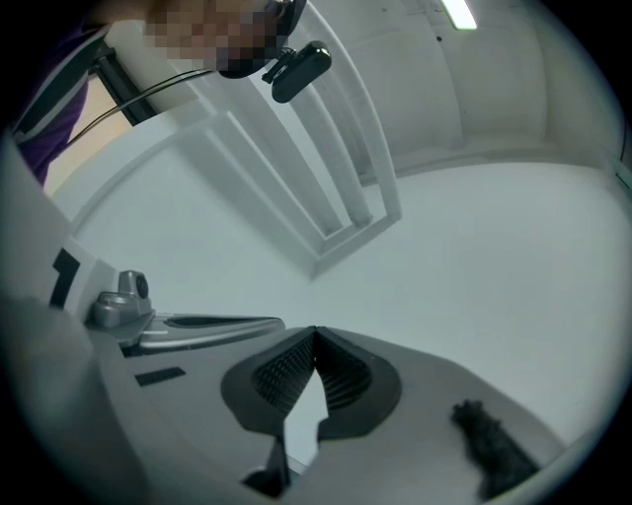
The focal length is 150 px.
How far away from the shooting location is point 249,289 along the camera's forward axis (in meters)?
0.580

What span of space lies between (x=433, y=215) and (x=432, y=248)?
0.237 meters

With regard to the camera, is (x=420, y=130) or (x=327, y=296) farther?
(x=420, y=130)

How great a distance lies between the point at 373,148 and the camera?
1.936ft

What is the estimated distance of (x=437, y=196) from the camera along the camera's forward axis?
2.536 feet

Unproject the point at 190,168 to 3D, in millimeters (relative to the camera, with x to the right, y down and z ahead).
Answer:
(-453, -301, 396)

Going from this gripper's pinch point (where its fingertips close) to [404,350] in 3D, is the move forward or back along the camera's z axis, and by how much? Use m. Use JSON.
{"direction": "back", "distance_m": 0.044}

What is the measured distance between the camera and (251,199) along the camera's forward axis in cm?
62.0

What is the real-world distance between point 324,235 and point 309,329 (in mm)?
1016

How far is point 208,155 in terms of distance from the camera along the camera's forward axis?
0.449 m

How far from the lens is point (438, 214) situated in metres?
0.701

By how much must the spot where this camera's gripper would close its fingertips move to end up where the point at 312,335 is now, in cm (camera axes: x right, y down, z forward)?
(0.4, 0.6, -1.0)

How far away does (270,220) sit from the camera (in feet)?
2.305

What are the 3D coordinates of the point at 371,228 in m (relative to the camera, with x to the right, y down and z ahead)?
(0.351, -0.153, 0.918)

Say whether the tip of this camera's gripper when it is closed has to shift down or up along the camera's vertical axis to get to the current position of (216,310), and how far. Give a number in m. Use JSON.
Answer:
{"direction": "down", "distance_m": 0.155}

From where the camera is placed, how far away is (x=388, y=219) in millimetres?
886

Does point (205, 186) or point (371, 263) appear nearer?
point (205, 186)

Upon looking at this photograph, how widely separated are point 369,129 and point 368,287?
28.62 inches

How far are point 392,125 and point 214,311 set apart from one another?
243.1cm

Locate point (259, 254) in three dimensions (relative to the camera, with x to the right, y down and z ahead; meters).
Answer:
(-0.256, 0.012, 0.637)

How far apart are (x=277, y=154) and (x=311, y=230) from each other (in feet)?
1.647

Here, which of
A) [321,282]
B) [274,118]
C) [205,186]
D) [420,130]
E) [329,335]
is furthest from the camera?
[420,130]

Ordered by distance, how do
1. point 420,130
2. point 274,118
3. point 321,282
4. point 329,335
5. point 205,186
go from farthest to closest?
point 420,130 > point 321,282 > point 274,118 > point 205,186 > point 329,335

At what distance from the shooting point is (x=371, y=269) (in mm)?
747

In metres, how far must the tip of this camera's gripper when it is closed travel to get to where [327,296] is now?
0.711

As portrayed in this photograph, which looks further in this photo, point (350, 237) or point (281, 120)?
point (350, 237)

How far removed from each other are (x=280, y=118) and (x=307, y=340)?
0.918 m
